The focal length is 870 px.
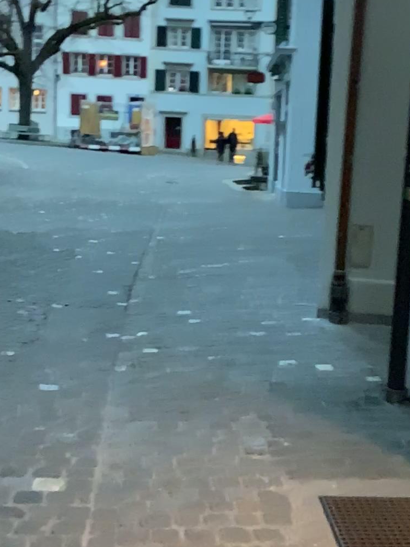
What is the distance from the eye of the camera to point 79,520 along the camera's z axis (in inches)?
113

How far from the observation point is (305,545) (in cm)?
277

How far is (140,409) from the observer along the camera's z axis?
159 inches

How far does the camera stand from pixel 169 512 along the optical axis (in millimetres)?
2978

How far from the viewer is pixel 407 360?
14.2ft

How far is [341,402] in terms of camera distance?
14.0 ft

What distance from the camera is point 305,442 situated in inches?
146

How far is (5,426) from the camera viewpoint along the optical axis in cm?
370
